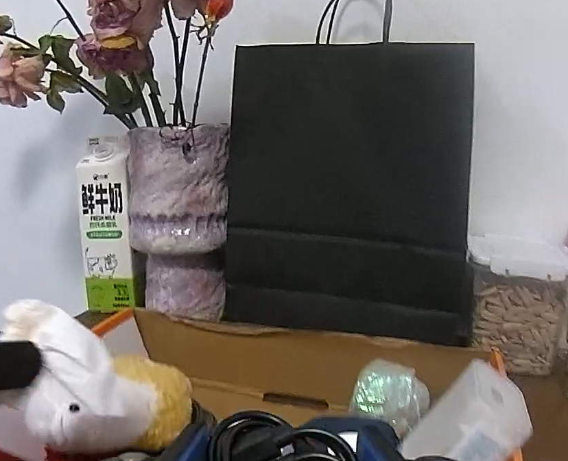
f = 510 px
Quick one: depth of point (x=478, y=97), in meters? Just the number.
0.546

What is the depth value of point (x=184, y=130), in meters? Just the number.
0.546

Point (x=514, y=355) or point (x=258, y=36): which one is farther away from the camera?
point (x=258, y=36)

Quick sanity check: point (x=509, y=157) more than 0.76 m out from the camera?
No.

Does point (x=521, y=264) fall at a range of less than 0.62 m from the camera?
Yes.

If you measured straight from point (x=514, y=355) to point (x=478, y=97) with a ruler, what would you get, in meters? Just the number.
0.290

